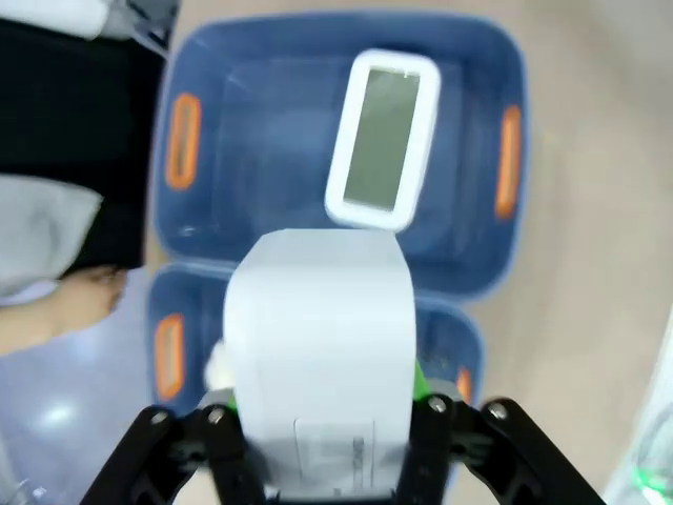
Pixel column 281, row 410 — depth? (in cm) Pixel column 281, row 410 sits about 9.2 centimeters away.
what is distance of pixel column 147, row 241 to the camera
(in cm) I'd estimate 39.5 centimeters.
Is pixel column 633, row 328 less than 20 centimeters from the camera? No.
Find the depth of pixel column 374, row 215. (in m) Depth: 0.289 meters.
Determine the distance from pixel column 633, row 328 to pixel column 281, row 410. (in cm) Somewhere around 39.2 centimeters.
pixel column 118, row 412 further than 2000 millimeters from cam No.
